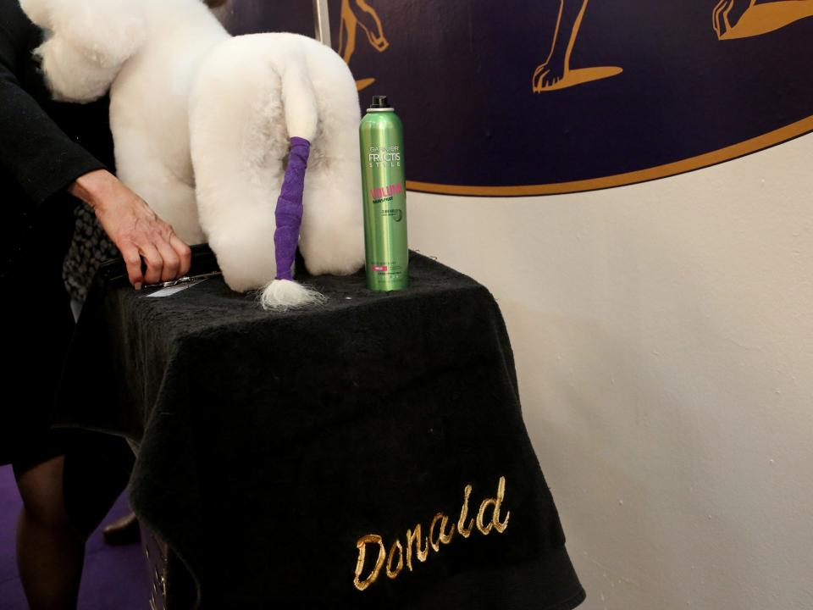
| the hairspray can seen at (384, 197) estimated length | 0.242 meters. |
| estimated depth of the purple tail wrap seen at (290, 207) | 1.136 meters. |
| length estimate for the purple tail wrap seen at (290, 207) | 0.174 meters. |
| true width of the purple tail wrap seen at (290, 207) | 0.029 meters. |
